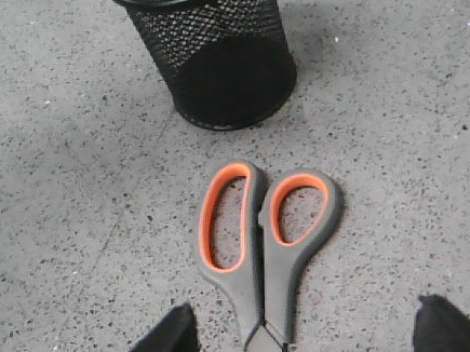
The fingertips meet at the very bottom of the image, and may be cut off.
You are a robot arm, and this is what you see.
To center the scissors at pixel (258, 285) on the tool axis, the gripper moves 2.4 cm to the left and 5.9 cm down.
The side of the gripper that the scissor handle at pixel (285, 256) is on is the left.
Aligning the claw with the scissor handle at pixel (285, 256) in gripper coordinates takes 1.1 cm to the left and 4.8 cm down.
